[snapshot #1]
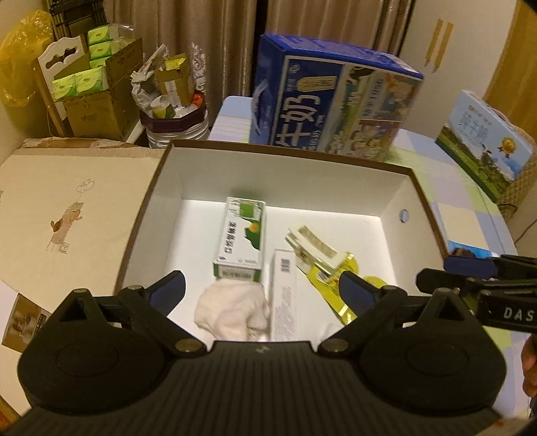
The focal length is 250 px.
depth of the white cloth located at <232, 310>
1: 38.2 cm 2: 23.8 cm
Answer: 2: 23.8 cm
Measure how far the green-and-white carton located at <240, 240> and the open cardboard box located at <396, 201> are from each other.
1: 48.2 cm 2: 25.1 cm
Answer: 2: 25.1 cm
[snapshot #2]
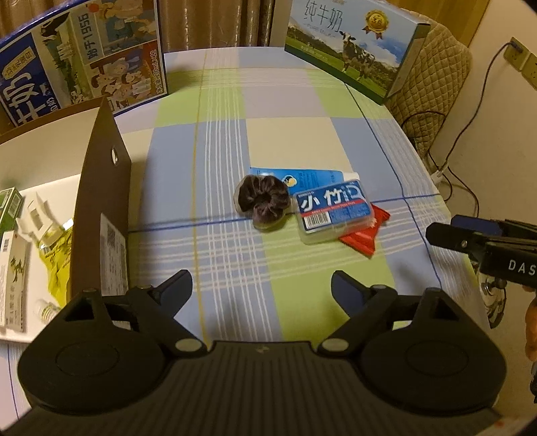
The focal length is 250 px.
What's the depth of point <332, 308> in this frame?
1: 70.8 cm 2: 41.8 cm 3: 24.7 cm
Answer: 3: 24.7 cm
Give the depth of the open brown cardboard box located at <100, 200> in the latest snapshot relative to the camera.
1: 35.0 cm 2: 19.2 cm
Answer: 2: 19.2 cm
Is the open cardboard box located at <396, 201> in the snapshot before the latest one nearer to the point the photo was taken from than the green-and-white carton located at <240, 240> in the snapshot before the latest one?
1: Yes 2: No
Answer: 2: No
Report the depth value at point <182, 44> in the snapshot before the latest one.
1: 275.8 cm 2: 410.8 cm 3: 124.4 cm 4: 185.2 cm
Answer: 3: 124.4 cm
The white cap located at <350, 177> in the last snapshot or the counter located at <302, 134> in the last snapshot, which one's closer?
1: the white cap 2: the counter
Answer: 1: the white cap
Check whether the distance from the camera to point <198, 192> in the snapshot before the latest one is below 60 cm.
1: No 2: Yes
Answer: 2: Yes
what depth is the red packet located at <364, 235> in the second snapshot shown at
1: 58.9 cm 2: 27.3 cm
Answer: 2: 27.3 cm
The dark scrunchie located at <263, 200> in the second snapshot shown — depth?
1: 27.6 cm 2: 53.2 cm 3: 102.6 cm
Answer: 1: 27.6 cm
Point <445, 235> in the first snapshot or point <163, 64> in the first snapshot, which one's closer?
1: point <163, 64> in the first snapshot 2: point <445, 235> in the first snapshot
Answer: 2: point <445, 235> in the first snapshot
